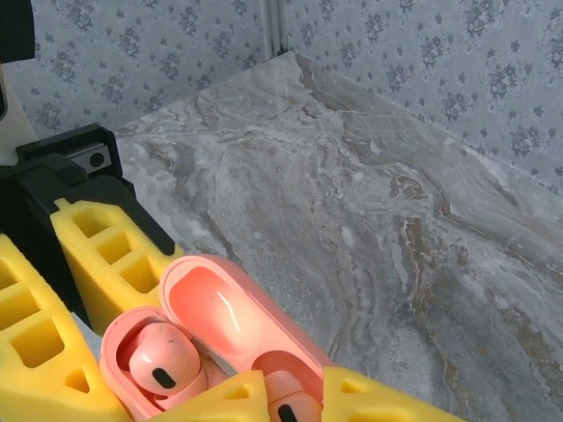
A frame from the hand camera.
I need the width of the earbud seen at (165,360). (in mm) approx. 17mm
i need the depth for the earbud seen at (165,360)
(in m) approx. 0.09m
